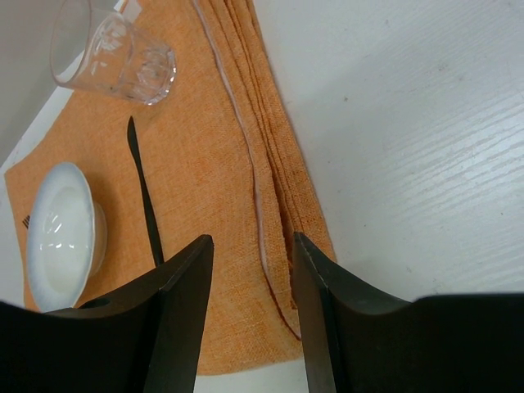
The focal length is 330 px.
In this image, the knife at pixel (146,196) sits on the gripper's left.
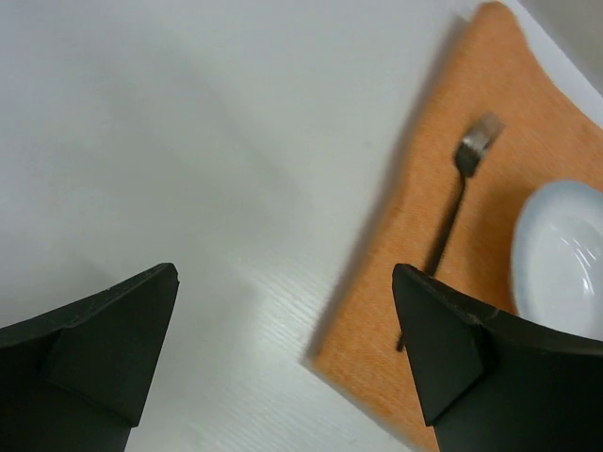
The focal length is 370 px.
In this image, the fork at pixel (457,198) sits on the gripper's right.
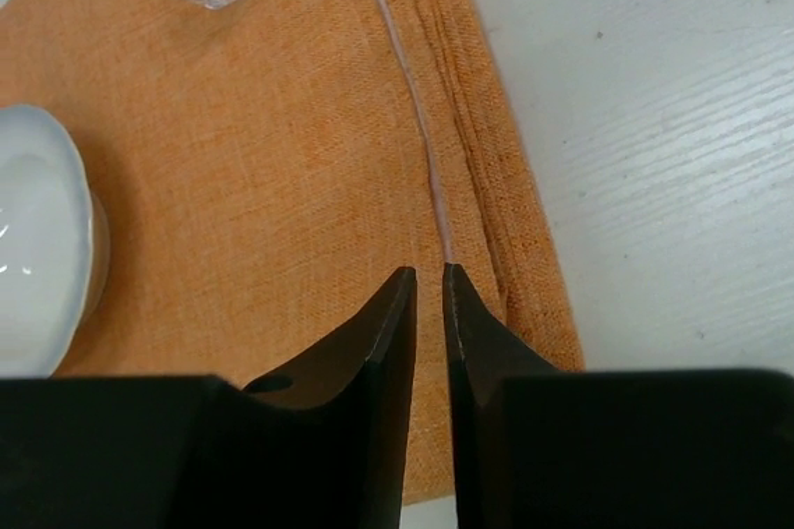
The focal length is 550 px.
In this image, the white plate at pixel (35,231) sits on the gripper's left.
